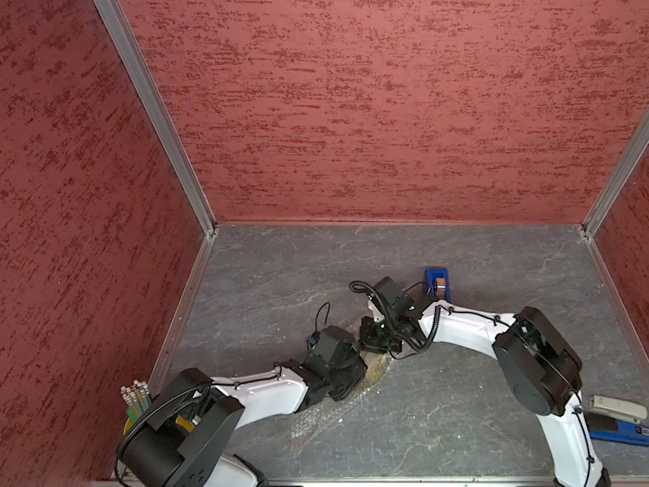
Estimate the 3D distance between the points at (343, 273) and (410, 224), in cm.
27.5
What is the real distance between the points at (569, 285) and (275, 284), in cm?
81.0
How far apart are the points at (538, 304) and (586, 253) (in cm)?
28.1
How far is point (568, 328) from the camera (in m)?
1.015
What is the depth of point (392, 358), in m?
0.924
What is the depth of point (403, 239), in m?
1.202
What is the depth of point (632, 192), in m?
1.082
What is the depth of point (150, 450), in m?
0.444
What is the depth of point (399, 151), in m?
1.052
